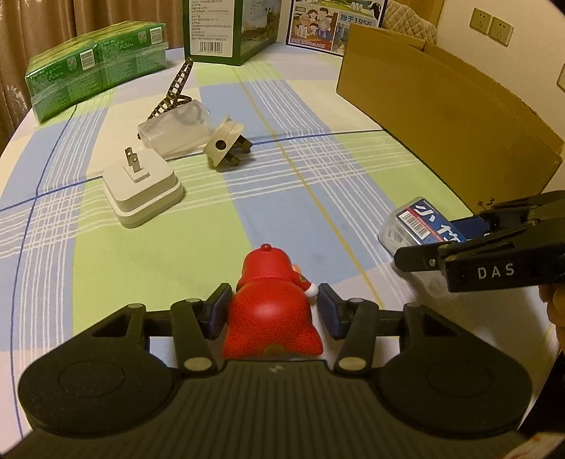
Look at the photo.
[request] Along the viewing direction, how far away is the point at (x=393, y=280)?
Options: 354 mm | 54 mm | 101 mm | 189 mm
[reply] 189 mm
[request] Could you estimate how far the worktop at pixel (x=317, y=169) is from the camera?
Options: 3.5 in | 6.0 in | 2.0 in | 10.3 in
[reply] 10.3 in
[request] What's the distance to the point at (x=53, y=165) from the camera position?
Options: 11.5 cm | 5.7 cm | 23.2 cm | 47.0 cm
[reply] 23.2 cm
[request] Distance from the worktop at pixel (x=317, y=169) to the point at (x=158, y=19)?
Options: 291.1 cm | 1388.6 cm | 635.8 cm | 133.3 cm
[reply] 133.3 cm
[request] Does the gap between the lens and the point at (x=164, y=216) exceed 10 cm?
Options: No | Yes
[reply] Yes
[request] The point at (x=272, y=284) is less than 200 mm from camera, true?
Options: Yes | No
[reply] Yes
